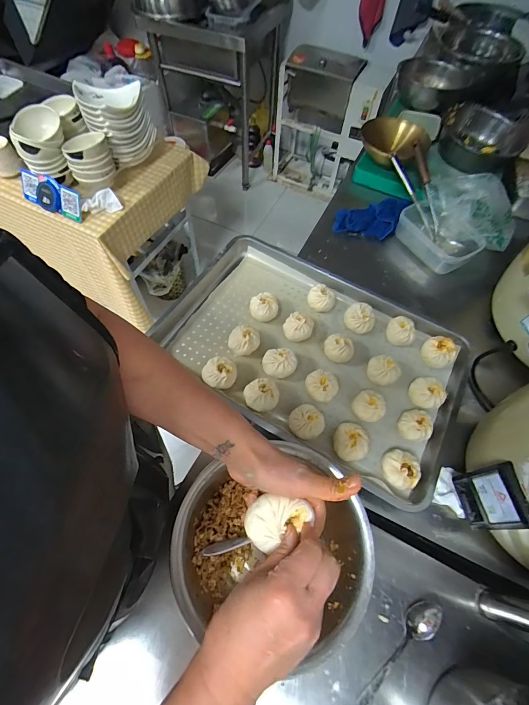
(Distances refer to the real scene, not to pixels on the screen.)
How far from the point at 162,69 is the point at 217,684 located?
2433 millimetres

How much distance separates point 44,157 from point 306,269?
32.16 inches

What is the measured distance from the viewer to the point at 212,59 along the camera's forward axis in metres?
1.608

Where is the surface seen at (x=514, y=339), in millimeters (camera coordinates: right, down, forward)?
(515, -26, 678)

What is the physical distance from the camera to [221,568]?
1.626 feet

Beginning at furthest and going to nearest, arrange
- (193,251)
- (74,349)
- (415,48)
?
(415,48)
(193,251)
(74,349)

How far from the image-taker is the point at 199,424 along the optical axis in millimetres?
345

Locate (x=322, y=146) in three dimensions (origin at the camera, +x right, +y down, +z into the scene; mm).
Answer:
(347, -1235, 1977)

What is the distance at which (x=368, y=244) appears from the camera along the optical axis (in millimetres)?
874

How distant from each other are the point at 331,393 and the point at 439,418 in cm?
22.1

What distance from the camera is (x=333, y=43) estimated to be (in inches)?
77.07

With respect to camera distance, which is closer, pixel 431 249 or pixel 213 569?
pixel 213 569

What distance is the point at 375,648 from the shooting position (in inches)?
18.45

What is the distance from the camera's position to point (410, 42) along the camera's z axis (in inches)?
69.65

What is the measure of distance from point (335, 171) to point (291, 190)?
0.297 meters

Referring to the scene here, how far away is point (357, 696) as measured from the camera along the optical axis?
44.3cm

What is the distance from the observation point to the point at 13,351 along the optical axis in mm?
191

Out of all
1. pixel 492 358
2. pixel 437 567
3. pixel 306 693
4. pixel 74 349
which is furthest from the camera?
pixel 492 358

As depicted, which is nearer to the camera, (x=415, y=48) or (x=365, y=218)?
(x=365, y=218)

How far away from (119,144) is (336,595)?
49.34 inches

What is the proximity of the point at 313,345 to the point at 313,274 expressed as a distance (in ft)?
0.600

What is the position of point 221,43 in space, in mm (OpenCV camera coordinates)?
(-194, -1410, 1502)

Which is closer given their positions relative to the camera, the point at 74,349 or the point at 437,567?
the point at 74,349
